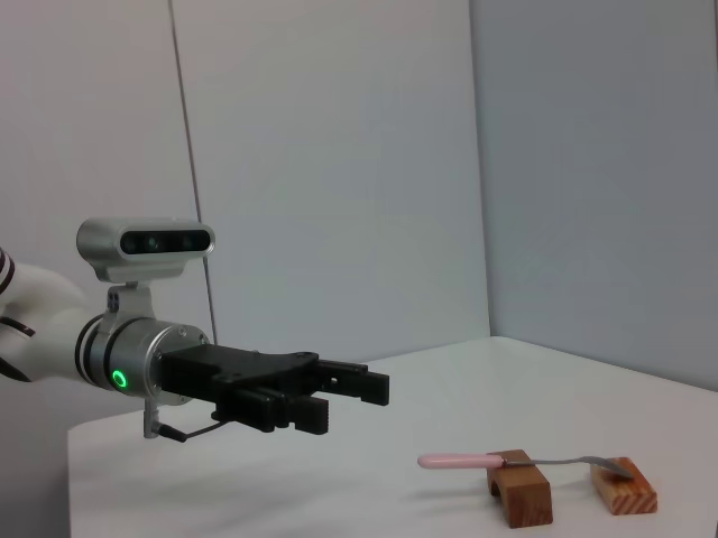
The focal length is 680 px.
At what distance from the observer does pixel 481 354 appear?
0.887 meters

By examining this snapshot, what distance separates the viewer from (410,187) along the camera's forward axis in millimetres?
910

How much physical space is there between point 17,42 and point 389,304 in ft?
1.722

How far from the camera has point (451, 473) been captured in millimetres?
538

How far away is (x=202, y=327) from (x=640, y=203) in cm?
51.3

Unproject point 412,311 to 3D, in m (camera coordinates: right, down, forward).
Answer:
(0.062, 0.056, 0.928)

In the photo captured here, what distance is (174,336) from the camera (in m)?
0.450

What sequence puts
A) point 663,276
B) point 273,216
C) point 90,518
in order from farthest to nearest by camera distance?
point 273,216 > point 663,276 > point 90,518

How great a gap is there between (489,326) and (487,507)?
51.4cm

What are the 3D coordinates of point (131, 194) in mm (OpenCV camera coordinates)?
(-264, -86, 768)

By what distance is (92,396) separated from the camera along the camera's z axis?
772 millimetres

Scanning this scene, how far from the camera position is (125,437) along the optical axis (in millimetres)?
692

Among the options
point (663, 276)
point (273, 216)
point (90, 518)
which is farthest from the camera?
point (273, 216)

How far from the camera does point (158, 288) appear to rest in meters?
0.793

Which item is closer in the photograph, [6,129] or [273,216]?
[6,129]

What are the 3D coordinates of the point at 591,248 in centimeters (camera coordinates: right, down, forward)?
(26.1, -2.6, 79.1)

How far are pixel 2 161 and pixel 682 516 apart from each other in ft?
2.289

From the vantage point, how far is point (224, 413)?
1.297ft

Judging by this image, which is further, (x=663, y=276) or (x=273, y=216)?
(x=273, y=216)

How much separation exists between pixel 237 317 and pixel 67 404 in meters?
0.208

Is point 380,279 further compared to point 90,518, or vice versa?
point 380,279

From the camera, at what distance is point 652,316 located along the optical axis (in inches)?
28.67

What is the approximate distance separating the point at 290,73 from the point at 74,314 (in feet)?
1.472
